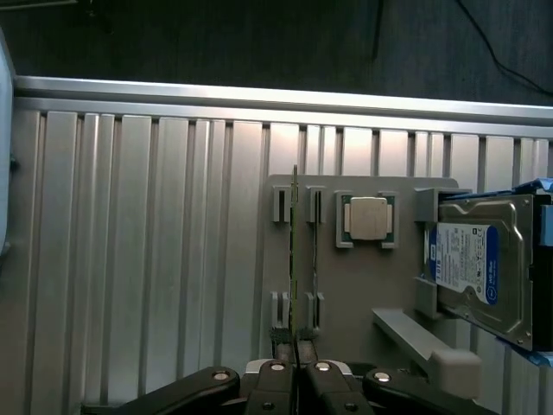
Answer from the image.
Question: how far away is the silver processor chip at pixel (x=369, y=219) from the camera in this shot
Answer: From where the picture was taken, the silver processor chip at pixel (x=369, y=219) is about 0.347 m away.

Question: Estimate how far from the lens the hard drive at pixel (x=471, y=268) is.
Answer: The camera is separated from the hard drive at pixel (x=471, y=268) by 0.274 m.

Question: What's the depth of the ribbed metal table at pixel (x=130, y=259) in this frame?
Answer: The range from the camera to the ribbed metal table at pixel (x=130, y=259) is 0.360 m.

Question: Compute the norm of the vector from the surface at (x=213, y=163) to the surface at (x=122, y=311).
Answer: The direct distance between the surface at (x=213, y=163) and the surface at (x=122, y=311) works out to 0.185 m.

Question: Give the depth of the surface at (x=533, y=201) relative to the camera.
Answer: The range from the camera to the surface at (x=533, y=201) is 0.215 m.

